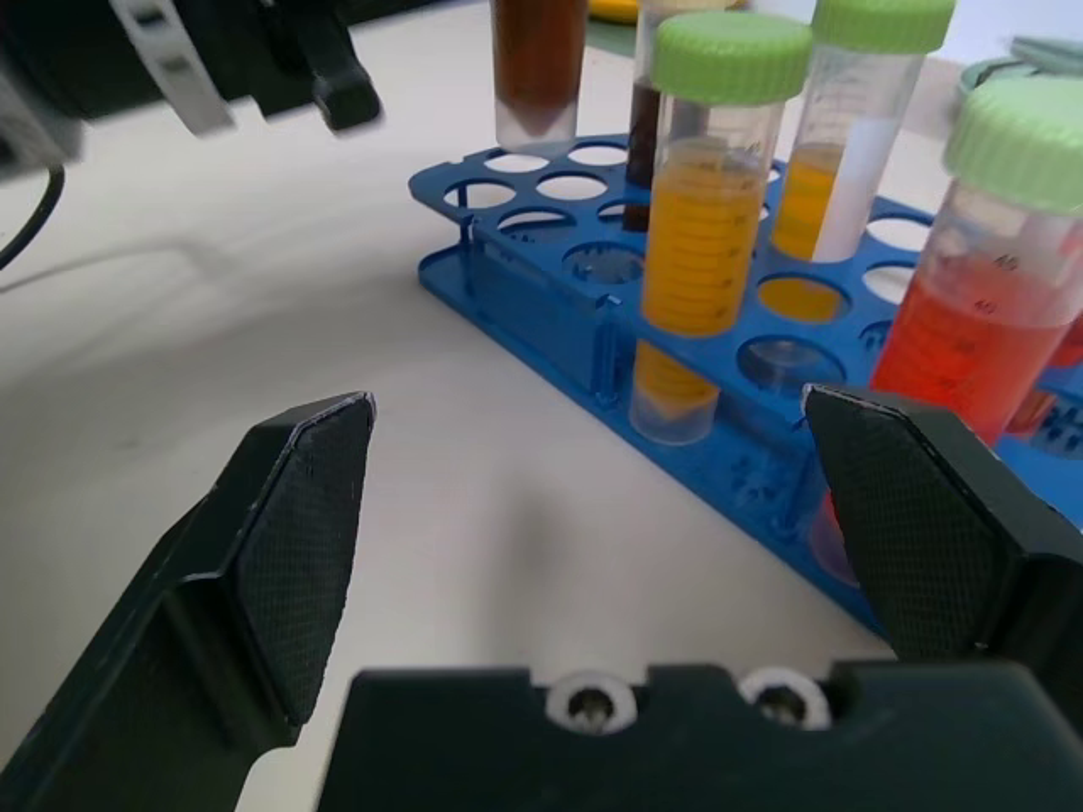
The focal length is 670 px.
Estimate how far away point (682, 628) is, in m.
0.165
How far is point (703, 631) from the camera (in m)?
0.164
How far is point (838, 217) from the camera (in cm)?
20.5
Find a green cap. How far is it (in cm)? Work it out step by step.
Location: (716, 58)
Endpoints: (655, 53), (807, 64)
Size in pixels = sqrt((807 - 655)**2 + (64 - 53)**2) = 152 px
Real size ~ 3.3 cm
Distance = focal length * real size / size in pixels = 670 * 3.3 / 152 = 14.5 cm
